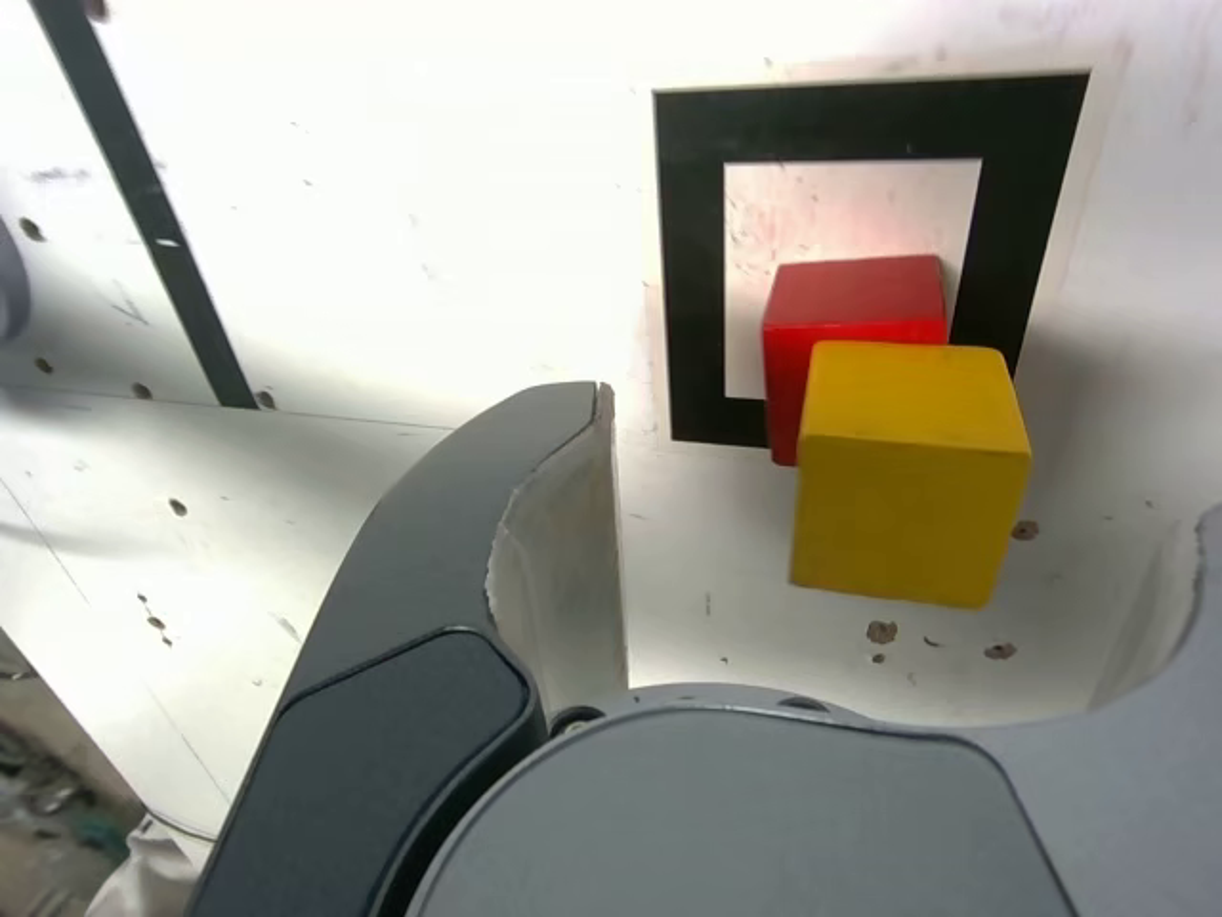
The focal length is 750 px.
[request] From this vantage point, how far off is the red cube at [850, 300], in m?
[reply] ~0.177 metres
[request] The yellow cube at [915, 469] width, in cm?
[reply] ~4.0 centimetres
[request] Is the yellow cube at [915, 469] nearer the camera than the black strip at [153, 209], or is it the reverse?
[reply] the yellow cube
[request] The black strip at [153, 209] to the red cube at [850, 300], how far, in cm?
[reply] ~23.3 centimetres
